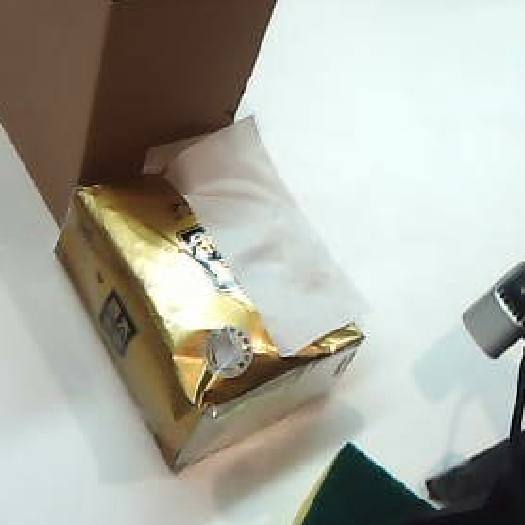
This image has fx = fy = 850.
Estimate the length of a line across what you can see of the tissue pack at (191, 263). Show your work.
Actual size ≈ 14.0 cm
Edges: (143, 175), (276, 419)
Size in the image = sqrt((276 - 143)^2 + (419 - 175)^2) = 278 px
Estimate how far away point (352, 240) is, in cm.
54.7
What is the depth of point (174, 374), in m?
0.385
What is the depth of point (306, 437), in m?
0.443
